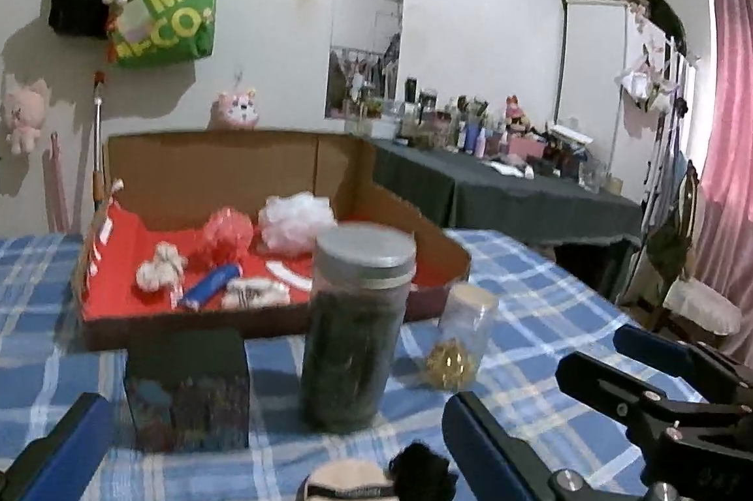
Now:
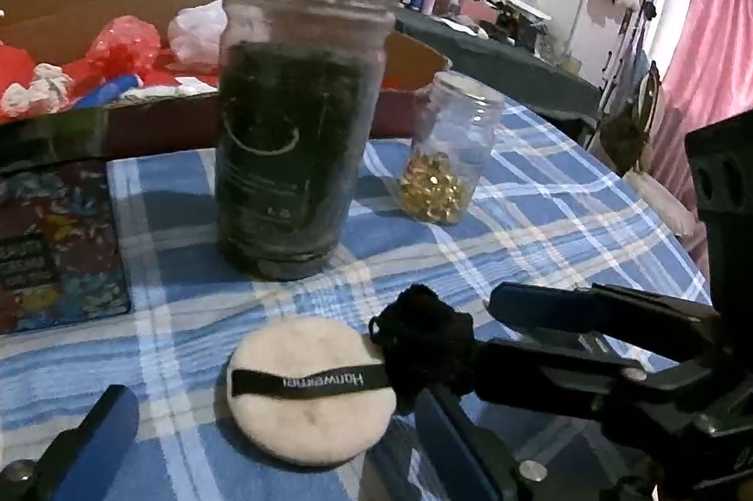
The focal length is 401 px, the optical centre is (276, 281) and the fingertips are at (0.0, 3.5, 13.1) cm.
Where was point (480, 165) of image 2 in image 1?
[481, 350]
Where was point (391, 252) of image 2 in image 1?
[411, 416]
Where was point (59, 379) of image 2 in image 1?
[205, 484]
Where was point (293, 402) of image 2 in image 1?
out of view
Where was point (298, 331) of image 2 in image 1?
[346, 465]
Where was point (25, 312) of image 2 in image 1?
[182, 442]
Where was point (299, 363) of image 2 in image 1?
[346, 483]
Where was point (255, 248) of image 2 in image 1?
[325, 415]
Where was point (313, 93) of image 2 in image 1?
[361, 336]
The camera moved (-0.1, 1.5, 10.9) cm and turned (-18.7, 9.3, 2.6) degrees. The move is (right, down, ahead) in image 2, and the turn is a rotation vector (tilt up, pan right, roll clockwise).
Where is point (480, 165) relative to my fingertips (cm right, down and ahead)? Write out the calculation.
In image 1: (481, 350)
Lens distortion: large, but it mostly cancels out here
With the camera's turn undone = (481, 350) rotated by (18.7, -9.3, -2.6) degrees = (404, 210)
Parallax in x = 404 − 480 = -76 px
Pixels from centre = 404 − 276 = 128 px
Depth = (focal length × move right − pixels from centre × move ahead) / parallax = (401 × (-0.1) − 128 × 10.9) / (-76) = (-40.1 − 1395.2) / (-76) = -1435.3 / (-76) = 18.9 cm
Right of the camera ≈ 10.9 cm
Down from the camera ≈ -6.2 cm
Offset = (right, down, depth) − fingertips = (10.9, -6.2, 18.9) − (0.0, 3.5, 13.1) = (10.9, -9.7, 5.8) cm
Is that point where the fingertips would close? no
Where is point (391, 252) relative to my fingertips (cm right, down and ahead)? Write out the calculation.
In image 1: (411, 416)
Lens distortion: too large to triangulate
Estimated depth ≈ 18.7 cm
Right of the camera = (x − centre x) × depth / focal length = (391 − 276) × 18.7 / 401 = 5.4 cm
Down from the camera = (y − centre y) × depth / focal length = (252 − 281) × 18.7 / 401 = -1.4 cm
Offset = (right, down, depth) − fingertips = (5.4, -1.4, 18.7) − (0.0, 3.5, 13.1) = (5.4, -4.9, 5.6) cm
Is that point where the fingertips would close? no
